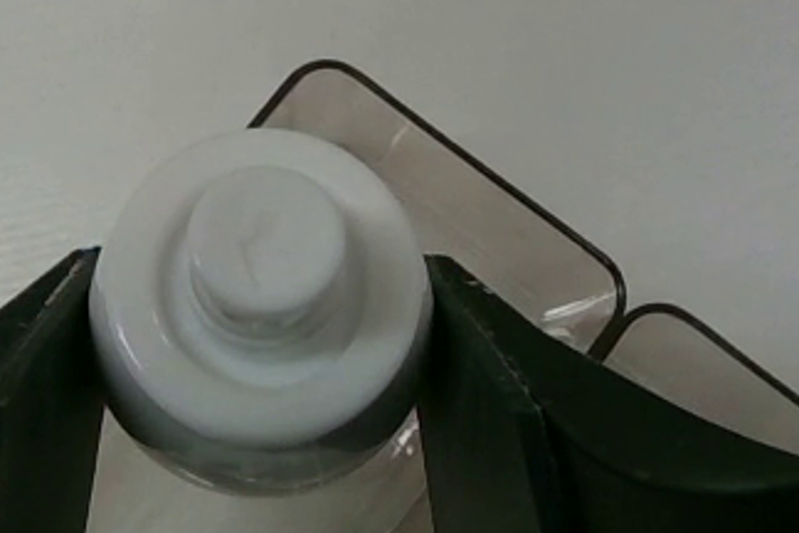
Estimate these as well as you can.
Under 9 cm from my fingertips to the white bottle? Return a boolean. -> true
